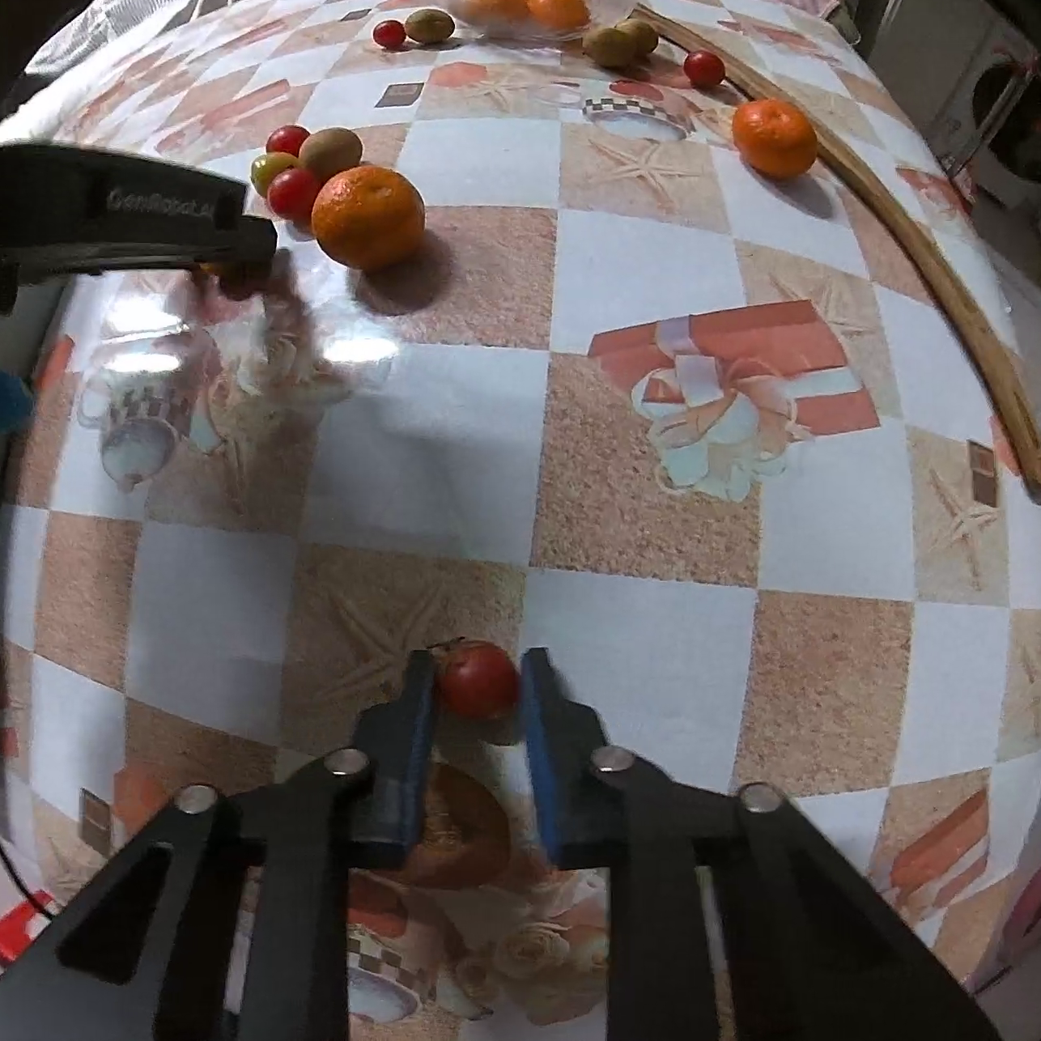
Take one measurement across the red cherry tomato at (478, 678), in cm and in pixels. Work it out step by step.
Actual size ~ 2.0 cm
Endpoints: (478, 640), (478, 719)
Size in pixels = 719 - 640 = 79 px
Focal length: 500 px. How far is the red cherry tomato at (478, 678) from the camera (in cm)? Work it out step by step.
Depth = focal length * actual size / size in pixels = 500 * 2.0 / 79 = 12.7 cm
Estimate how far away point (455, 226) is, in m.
0.152
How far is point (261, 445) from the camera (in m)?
0.146
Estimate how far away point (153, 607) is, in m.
0.142
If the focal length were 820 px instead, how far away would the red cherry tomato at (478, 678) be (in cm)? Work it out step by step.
Depth = focal length * actual size / size in pixels = 820 * 2.0 / 79 = 20.8 cm
